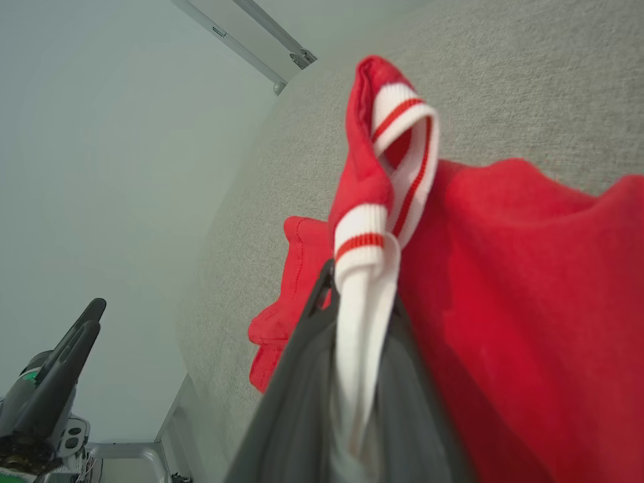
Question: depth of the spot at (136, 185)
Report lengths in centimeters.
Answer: ~77 centimeters.

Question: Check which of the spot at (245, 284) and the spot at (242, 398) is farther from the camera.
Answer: The spot at (245, 284).

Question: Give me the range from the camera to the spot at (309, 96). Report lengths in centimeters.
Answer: ~40 centimeters.

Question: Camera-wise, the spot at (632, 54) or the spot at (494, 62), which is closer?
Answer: The spot at (632, 54).

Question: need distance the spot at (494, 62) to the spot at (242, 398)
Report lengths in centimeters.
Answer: ~31 centimeters.

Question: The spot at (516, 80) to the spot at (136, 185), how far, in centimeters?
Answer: ~80 centimeters.

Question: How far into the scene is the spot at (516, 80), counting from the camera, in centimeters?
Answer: ~18 centimeters.

